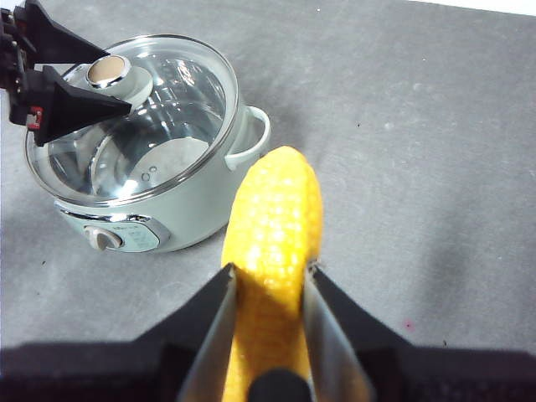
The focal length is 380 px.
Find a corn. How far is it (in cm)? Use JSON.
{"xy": [274, 229], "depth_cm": 12.4}
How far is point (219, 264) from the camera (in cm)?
45.5
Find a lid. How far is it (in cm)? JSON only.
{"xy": [129, 158], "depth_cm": 50.3}
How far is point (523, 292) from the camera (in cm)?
39.1
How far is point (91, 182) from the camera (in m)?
0.457
